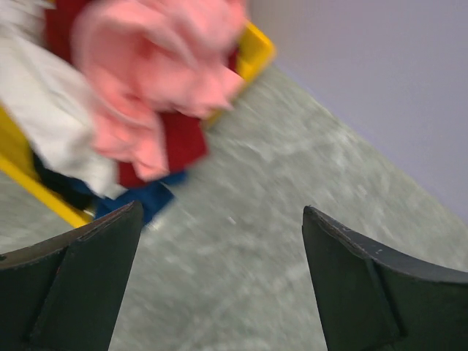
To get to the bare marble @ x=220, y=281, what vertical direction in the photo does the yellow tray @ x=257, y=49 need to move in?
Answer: down
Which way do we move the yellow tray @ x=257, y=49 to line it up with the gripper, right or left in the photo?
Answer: left
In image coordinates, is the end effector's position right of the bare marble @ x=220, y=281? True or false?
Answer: true
